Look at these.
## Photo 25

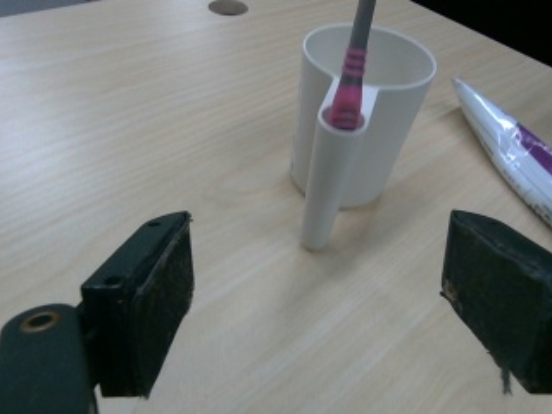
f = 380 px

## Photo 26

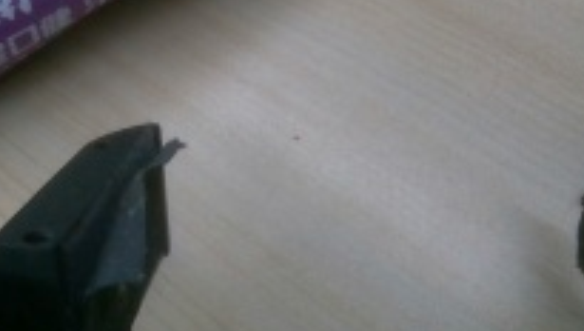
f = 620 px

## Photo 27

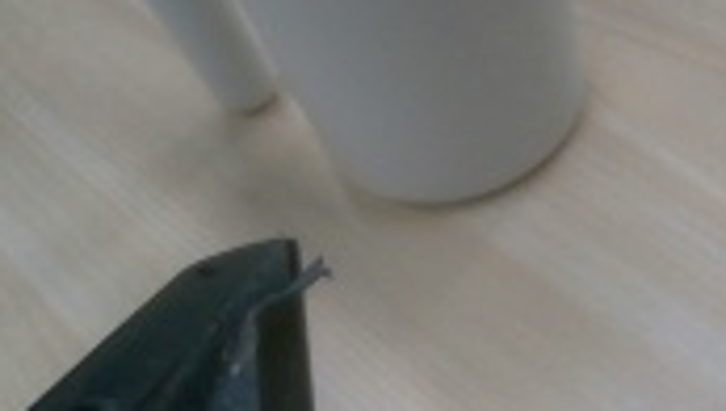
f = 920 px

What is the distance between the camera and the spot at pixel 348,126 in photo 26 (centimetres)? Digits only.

13.3

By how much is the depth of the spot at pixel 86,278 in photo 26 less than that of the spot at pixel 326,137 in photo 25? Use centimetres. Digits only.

9.5

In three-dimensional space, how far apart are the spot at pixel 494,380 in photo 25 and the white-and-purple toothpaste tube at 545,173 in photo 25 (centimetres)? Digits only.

16.3

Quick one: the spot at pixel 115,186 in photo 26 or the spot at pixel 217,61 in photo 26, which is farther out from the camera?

spot at pixel 217,61 in photo 26

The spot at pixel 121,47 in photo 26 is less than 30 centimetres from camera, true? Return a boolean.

true

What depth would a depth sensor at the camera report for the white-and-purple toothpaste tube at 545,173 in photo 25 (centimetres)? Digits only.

26.7

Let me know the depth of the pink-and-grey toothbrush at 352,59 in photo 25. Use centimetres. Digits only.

14.0

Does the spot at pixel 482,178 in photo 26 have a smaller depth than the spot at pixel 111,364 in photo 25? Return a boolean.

false

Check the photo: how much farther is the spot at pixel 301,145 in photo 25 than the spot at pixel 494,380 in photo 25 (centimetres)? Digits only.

5.0

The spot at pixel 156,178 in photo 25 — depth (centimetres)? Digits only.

26.4

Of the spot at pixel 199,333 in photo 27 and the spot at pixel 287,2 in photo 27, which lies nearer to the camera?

spot at pixel 199,333 in photo 27

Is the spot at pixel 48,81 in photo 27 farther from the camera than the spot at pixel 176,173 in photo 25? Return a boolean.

true

